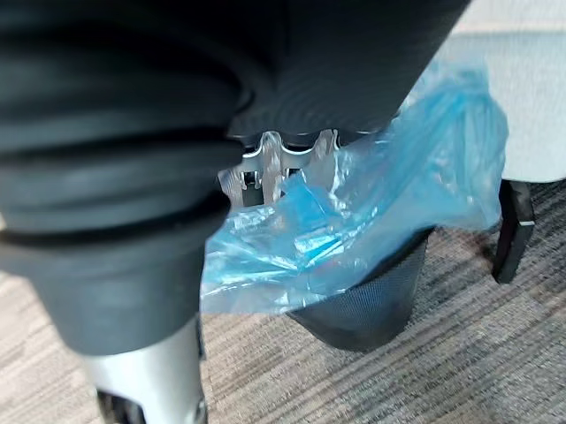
1. What is the distance between the surface at (134, 342) and the surface at (145, 376), measured point to point? Answer in cm.
1.0 centimeters.
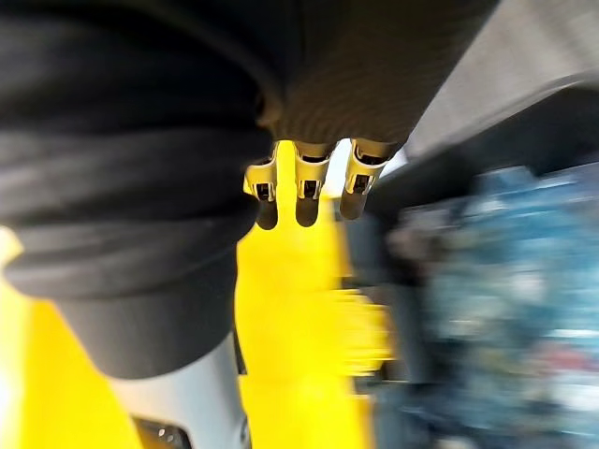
2. What is the distance between the surface at (184, 396) and the surface at (372, 121), measured point to point? Answer in cm.
8.6 centimeters.
